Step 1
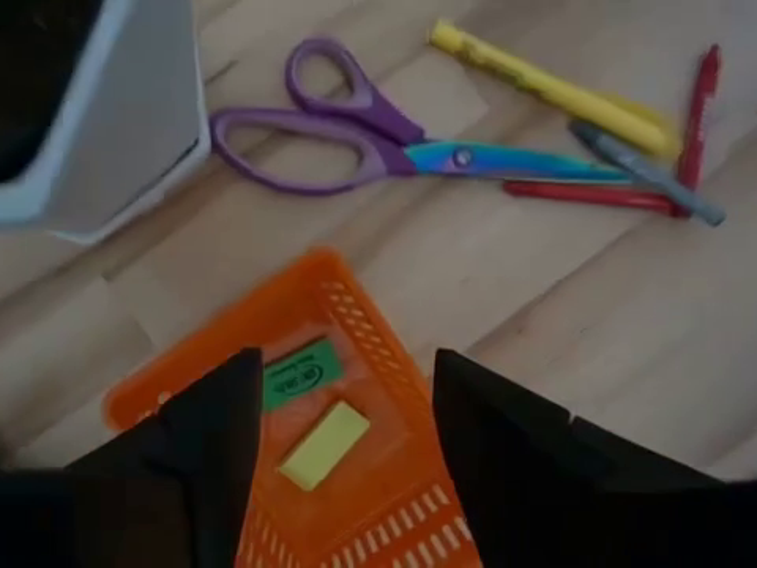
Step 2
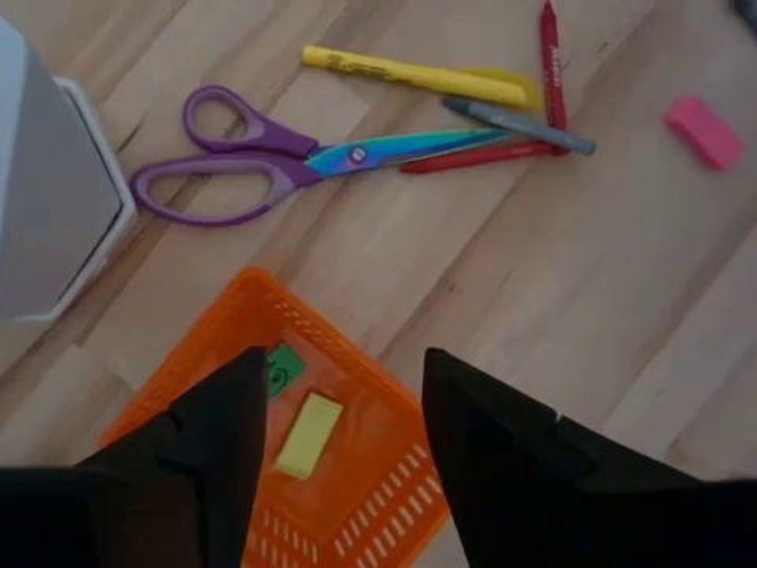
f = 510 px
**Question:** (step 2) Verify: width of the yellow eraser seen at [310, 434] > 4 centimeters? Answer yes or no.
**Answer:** no

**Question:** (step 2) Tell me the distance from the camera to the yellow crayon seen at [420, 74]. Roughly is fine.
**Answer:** 28 centimeters

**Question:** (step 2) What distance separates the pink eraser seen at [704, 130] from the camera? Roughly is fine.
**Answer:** 30 centimeters

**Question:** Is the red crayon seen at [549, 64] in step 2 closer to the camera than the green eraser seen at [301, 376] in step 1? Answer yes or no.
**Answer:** no

